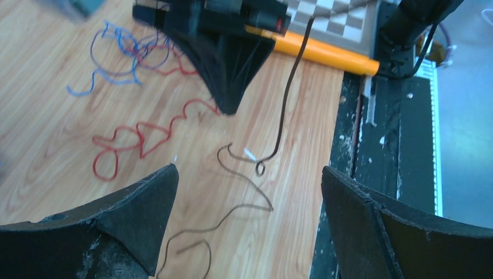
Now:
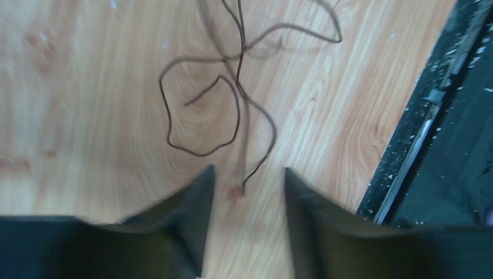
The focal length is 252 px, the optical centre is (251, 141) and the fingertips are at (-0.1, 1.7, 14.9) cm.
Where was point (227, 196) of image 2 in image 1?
out of view
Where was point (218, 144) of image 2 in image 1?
out of view
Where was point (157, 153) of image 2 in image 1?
out of view
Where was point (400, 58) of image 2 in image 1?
[301, 217]
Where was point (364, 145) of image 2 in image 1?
[290, 278]
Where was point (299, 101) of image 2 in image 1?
[240, 248]
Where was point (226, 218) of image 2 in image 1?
out of view
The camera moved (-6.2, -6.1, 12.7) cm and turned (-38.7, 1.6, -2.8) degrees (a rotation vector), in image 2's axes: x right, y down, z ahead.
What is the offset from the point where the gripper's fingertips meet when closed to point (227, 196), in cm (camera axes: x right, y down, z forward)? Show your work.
Same point in image 1: out of view, so can't triangulate
Depth ≈ 21.2 cm
Right of the camera = (x - centre x) · depth / focal length = (227 - 251) · 21.2 / 252 = -2.0 cm
Down from the camera = (y - centre y) · depth / focal length = (196 - 141) · 21.2 / 252 = 4.6 cm
Offset = (right, down, depth) - fingertips = (-2.0, 4.6, 21.2) - (-0.1, 1.7, 14.9) = (-1.9, 2.9, 6.3) cm
Between the fingers? no
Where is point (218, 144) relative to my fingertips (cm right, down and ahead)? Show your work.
Same point in image 1: out of view, so can't triangulate
Depth ≈ 19.9 cm
Right of the camera = (x - centre x) · depth / focal length = (218 - 251) · 19.9 / 252 = -2.6 cm
Down from the camera = (y - centre y) · depth / focal length = (144 - 141) · 19.9 / 252 = 0.2 cm
Offset = (right, down, depth) - fingertips = (-2.6, 0.2, 19.9) - (-0.1, 1.7, 14.9) = (-2.5, -1.5, 5.0) cm
Between the fingers? no
